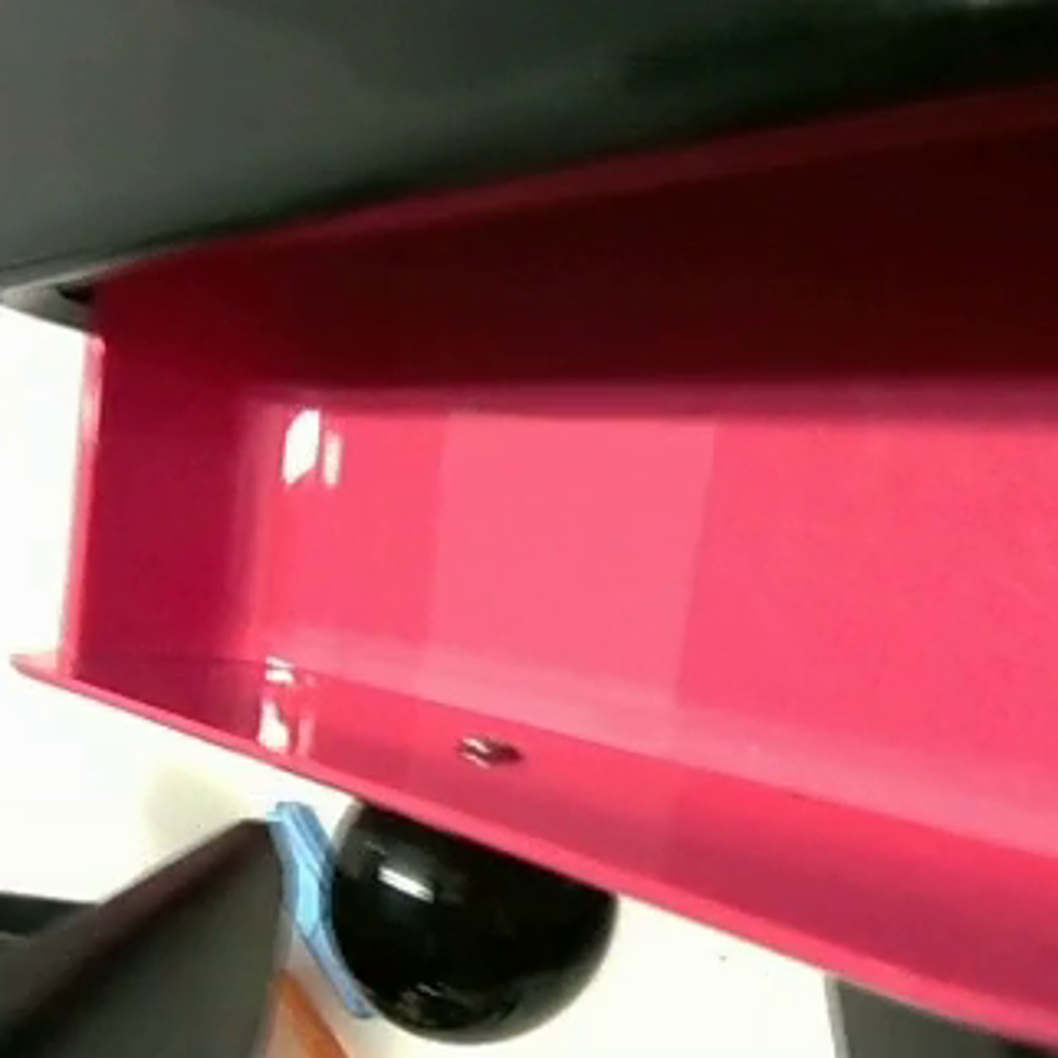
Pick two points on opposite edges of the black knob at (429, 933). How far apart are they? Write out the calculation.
Real span ≈ 2.7 cm
Edges: (327, 896), (580, 989)
Span in the image = sqrt((580 - 327)^2 + (989 - 896)^2) = 270 px
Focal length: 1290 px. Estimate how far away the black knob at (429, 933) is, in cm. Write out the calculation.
Depth = focal length * real span / span in the image = 1290 * 2.7 / 270 = 12.9 cm
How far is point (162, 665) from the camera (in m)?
0.186
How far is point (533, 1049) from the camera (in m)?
0.357
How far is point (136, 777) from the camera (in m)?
0.551
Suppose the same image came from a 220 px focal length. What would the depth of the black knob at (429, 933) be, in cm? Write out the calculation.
Depth = focal length * real span / span in the image = 220 * 2.7 / 270 = 2.2 cm
